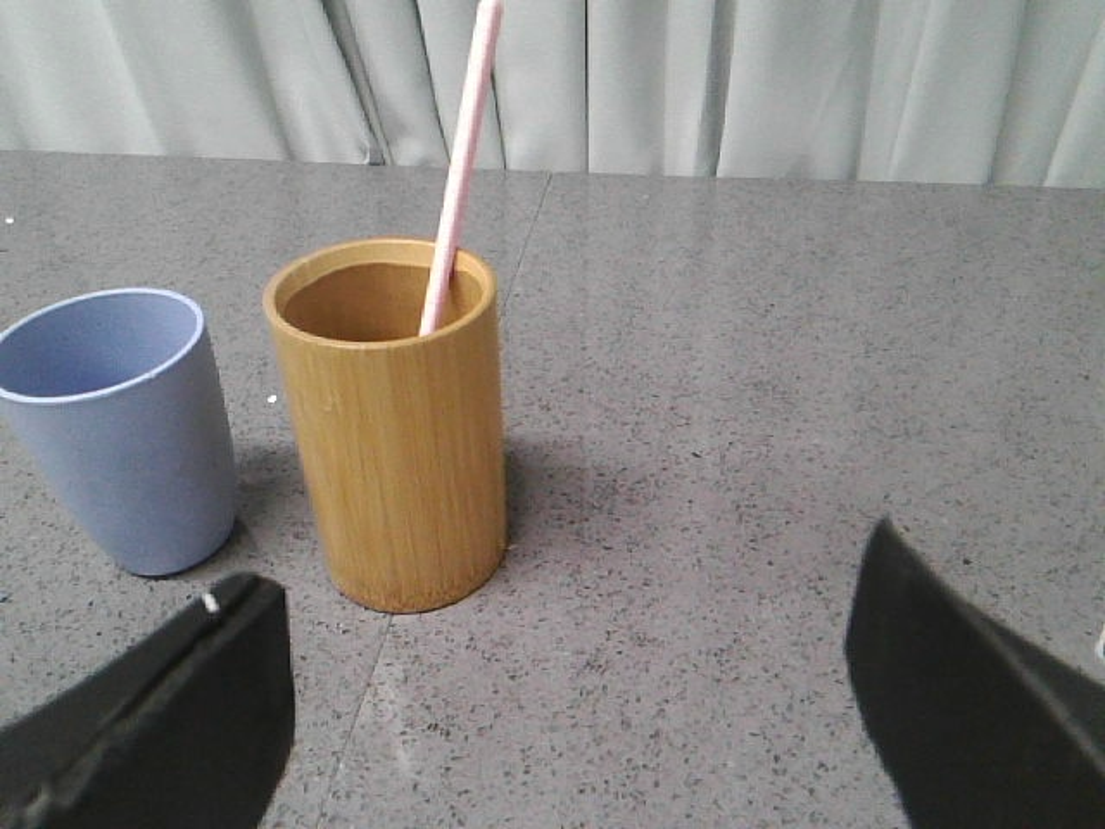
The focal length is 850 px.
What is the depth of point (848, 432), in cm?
43.8
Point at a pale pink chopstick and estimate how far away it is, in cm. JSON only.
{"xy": [486, 33], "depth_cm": 29.3}
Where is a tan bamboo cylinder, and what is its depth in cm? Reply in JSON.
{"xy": [397, 410], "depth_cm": 28.8}
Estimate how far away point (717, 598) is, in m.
0.353
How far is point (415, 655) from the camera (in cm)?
33.3
